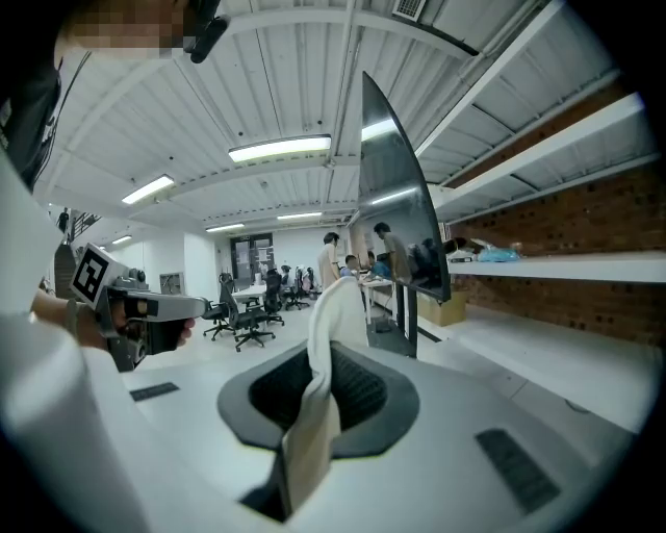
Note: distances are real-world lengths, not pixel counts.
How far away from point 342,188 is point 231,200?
2.642 m

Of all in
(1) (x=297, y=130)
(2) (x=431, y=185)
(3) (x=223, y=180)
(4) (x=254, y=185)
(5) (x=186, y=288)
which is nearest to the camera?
(2) (x=431, y=185)

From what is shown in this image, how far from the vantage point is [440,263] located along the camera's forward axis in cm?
27.3

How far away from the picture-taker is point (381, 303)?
3346mm

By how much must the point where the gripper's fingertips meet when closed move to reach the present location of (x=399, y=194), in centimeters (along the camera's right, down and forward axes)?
(21.5, -26.1, 29.9)

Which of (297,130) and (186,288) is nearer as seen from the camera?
(297,130)

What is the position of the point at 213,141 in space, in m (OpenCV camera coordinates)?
(-1.464, -1.624, 1.438)

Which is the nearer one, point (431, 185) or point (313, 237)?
point (431, 185)

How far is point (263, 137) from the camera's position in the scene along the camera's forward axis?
5.438 ft

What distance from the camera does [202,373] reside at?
4.307ft

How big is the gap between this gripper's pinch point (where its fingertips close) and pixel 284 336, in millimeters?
2633

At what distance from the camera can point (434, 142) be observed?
74.9 cm

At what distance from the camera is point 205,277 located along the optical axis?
13.129 feet

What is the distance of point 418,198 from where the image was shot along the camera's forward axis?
304 mm

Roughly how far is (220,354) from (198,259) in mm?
3248

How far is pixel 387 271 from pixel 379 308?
2.851 meters

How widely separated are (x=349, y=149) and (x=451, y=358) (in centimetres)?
298.1

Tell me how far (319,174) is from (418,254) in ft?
9.871

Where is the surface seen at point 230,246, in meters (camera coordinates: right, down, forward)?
(-3.163, -0.661, 4.661)

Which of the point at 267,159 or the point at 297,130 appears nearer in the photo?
the point at 297,130

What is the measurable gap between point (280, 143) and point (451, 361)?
2693 millimetres

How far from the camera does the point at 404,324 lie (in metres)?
0.975

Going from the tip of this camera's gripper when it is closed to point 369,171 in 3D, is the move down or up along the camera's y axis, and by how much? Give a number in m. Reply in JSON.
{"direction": "up", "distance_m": 0.510}

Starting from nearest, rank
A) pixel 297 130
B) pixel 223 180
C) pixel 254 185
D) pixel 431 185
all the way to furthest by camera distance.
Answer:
pixel 431 185
pixel 297 130
pixel 223 180
pixel 254 185

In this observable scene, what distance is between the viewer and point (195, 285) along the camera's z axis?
3.529 m

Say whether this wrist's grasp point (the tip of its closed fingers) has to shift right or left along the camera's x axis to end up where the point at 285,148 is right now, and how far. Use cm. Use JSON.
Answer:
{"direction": "left", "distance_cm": 46.0}

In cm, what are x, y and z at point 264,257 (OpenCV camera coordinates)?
(-195.5, -27.3, 474.1)
